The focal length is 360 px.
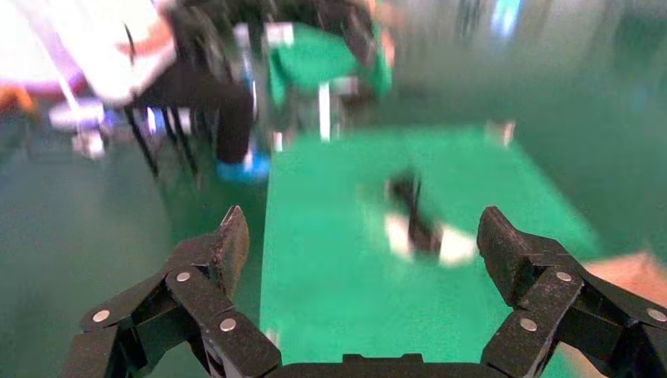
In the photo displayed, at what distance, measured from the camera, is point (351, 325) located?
1.541ft

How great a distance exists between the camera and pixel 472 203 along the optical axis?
63.0 cm

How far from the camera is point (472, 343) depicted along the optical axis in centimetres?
44.8

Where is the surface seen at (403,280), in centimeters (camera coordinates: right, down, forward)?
(10.2, 13.4, 51.9)

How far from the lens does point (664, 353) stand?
7.5 centimetres

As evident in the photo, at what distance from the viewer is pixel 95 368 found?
74mm

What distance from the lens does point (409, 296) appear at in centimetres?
49.9

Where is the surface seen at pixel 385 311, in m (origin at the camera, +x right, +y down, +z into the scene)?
(0.071, 0.167, 0.483)

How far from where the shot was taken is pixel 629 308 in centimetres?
8.6

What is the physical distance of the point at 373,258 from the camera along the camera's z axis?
54.7 cm

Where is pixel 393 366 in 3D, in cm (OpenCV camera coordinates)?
(1.2, 3.6, 7.1)

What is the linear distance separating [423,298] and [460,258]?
98mm

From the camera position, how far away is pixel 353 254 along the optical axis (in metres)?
0.553
